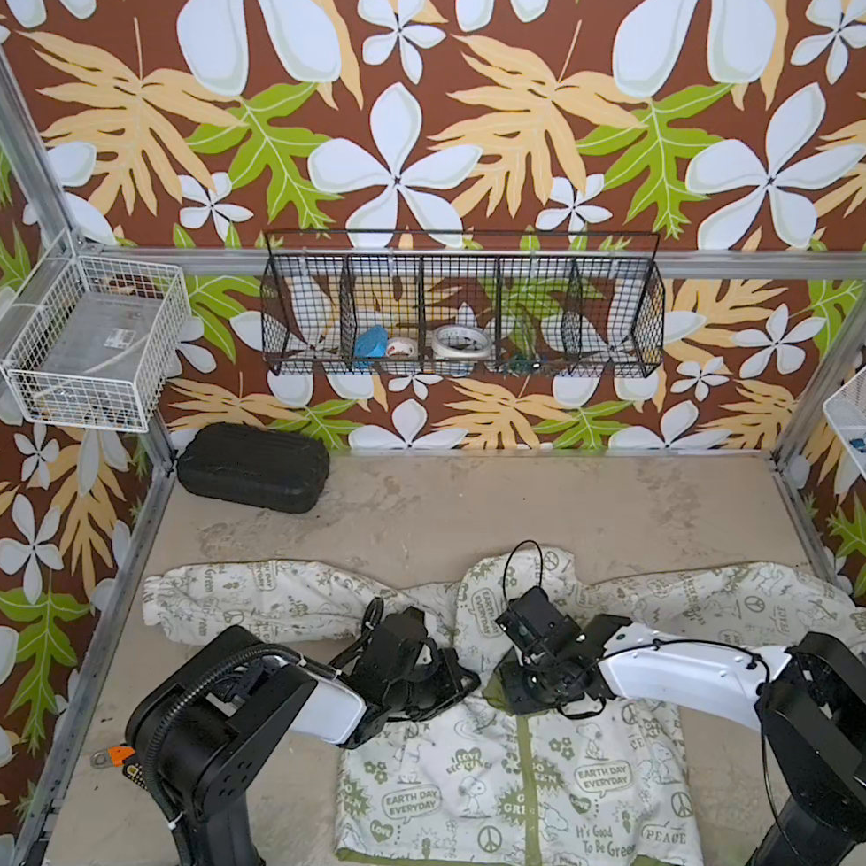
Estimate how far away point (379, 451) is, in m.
1.274
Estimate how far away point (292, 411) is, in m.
1.201
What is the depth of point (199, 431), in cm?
119.5
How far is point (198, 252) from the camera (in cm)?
94.9
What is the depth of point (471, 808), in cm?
82.9
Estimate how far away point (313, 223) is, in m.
0.924
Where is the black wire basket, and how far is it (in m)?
(592, 304), 0.994 m
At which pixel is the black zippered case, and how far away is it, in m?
(271, 468), 1.140 m
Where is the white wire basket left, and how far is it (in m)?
(96, 341), 0.880 m
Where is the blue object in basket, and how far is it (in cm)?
(371, 344), 94.7 cm
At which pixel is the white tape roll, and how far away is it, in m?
(448, 341), 1.001 m
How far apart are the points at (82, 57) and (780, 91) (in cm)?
84.3
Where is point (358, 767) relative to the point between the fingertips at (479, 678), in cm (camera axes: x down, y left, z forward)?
9.8, 16.5, -7.8
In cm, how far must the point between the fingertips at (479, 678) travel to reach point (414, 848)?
23.9
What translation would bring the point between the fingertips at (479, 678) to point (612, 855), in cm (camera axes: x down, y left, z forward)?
18.4, -15.5, -13.7
